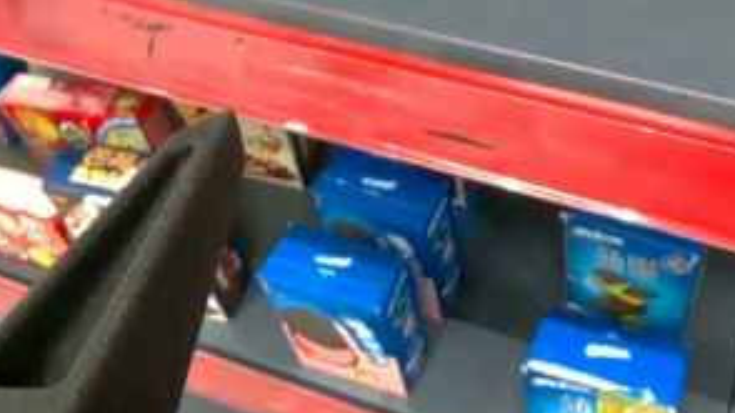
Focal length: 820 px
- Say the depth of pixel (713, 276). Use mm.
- around 628 mm
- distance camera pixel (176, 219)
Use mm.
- around 102 mm
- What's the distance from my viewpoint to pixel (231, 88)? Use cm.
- around 33 cm
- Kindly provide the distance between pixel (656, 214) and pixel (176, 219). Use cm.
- around 21 cm
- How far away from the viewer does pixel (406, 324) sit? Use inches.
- around 23 in
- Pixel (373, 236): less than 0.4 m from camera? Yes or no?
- no
